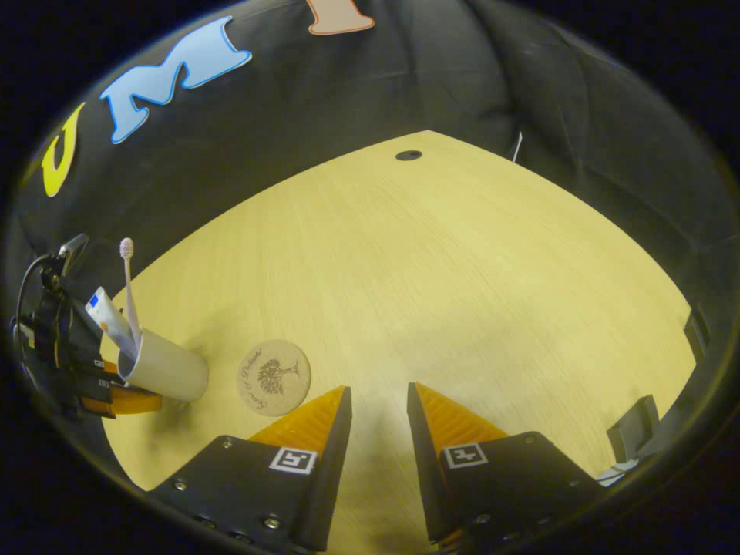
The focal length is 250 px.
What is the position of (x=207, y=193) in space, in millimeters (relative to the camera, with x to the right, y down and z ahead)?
(-396, -234, 477)

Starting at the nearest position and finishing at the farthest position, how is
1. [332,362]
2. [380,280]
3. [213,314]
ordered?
1. [332,362]
2. [380,280]
3. [213,314]

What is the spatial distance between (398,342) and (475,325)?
0.07m

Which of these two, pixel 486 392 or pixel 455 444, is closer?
pixel 455 444

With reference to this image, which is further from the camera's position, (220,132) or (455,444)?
(220,132)

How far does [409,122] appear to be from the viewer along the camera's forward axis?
0.52 meters

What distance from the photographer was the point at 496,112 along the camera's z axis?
0.44 meters

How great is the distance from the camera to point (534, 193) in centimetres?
30.0

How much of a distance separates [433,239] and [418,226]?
0.04 meters

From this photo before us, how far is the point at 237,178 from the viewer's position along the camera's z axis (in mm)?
486

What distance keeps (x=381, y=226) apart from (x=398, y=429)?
279mm

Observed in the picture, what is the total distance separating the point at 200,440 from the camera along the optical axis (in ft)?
0.61

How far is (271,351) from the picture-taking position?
247 millimetres

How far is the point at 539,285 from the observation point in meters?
0.21

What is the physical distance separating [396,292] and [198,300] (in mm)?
334

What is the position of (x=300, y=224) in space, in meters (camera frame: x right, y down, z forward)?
(-0.116, -0.100, 0.393)

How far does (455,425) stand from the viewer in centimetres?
8.9

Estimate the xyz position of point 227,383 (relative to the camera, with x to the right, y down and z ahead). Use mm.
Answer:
(-171, 142, 235)

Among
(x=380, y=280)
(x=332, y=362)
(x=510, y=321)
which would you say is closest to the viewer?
(x=510, y=321)

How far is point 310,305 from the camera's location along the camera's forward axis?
27.8 centimetres

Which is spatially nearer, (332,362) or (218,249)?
(332,362)

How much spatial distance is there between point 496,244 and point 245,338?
12.99 inches

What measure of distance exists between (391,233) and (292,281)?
0.482ft
